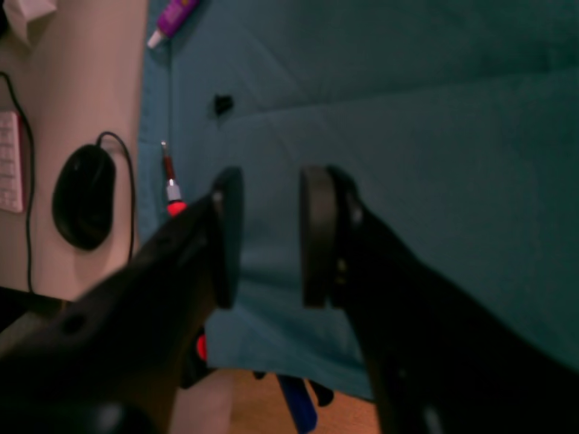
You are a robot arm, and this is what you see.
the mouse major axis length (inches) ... 4.1
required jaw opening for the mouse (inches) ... 2.2
